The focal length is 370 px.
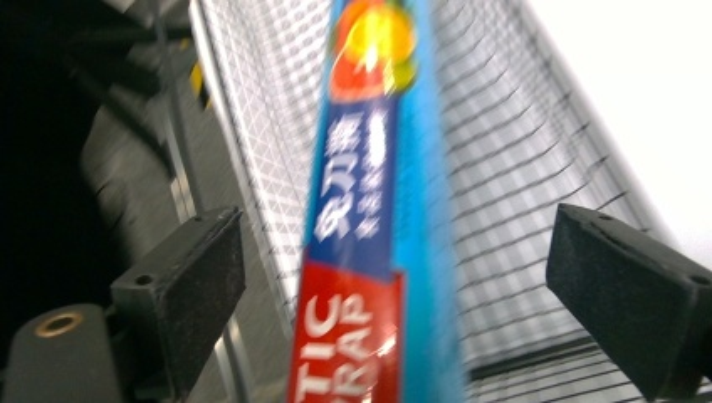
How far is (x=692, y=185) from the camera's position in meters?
0.174

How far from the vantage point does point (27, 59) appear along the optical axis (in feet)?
3.226

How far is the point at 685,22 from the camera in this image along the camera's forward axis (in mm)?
183

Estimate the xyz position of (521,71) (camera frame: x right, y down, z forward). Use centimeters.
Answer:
(9.6, -7.6, 21.0)

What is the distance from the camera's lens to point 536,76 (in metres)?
0.207

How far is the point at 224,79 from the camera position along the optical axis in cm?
22.0

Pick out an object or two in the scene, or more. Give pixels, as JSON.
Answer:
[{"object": "box", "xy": [378, 209]}, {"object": "basket mesh", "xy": [519, 168]}]

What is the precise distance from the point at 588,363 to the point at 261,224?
17.8cm

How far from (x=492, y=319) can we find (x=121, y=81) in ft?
4.408

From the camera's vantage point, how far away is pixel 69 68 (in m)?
1.048

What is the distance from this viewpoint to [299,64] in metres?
0.275

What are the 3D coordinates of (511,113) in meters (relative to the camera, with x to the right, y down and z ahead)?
(0.090, -0.051, 0.210)

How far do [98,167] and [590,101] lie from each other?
5.244 feet

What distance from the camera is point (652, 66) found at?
0.186m

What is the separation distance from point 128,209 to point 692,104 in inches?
57.78

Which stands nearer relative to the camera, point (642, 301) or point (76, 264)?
point (642, 301)

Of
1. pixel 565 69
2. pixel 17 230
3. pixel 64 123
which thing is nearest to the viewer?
pixel 565 69

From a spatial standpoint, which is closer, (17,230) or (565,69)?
(565,69)
